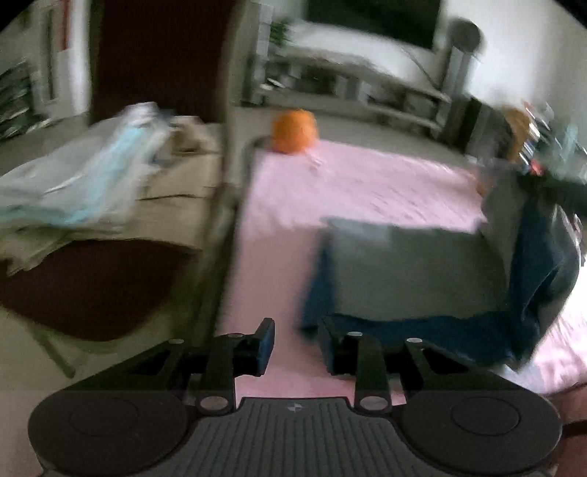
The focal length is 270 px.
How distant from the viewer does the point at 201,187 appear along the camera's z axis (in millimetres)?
333

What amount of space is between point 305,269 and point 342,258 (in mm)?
48

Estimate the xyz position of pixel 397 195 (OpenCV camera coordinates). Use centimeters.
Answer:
(19.7, -12.4, 50.1)

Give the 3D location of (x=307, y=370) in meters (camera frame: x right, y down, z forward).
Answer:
(0.010, 0.102, 0.236)

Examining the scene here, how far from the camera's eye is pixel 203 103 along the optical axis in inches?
16.75

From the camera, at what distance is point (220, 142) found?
465mm

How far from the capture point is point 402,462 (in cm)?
3.9

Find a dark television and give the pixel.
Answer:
(374, 18)

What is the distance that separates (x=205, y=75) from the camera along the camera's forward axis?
396 millimetres

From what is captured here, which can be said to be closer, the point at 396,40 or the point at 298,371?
the point at 298,371

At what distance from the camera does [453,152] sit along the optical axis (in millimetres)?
2091

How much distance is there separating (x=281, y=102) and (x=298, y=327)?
2355mm

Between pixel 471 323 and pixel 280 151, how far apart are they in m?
0.489

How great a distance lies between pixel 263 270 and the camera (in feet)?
1.049

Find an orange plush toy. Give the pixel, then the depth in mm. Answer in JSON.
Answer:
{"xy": [293, 130], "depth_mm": 514}

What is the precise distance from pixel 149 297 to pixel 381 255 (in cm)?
27.3

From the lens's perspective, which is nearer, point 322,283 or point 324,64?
point 322,283

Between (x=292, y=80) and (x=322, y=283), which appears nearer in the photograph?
(x=322, y=283)

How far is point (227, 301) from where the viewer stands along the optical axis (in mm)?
282

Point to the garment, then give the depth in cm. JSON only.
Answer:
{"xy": [408, 274], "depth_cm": 32.2}
